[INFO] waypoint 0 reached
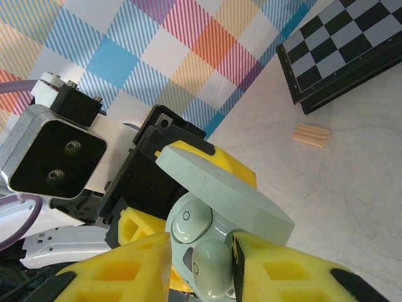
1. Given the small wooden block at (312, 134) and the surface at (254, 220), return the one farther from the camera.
The small wooden block at (312, 134).
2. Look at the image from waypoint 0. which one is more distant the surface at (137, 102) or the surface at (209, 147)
The surface at (137, 102).
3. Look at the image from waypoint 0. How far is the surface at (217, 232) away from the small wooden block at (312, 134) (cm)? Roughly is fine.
~38 centimetres.
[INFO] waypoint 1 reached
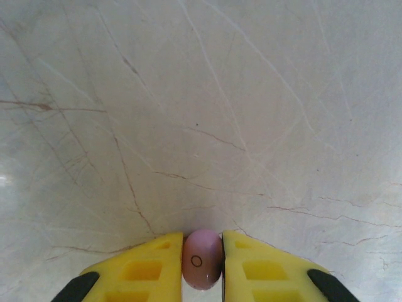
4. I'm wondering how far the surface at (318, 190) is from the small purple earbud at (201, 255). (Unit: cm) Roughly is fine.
~6 centimetres.
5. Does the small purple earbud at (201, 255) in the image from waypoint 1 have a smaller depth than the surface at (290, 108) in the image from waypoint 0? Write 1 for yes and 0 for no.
1
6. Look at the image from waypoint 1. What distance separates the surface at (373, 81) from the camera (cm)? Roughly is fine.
~10 centimetres.
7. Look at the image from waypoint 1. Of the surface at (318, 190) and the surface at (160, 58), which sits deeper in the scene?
The surface at (318, 190).
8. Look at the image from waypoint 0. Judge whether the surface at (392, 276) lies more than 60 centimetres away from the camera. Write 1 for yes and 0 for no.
0
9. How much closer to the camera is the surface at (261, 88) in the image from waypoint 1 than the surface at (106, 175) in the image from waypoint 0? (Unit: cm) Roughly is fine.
9 centimetres.
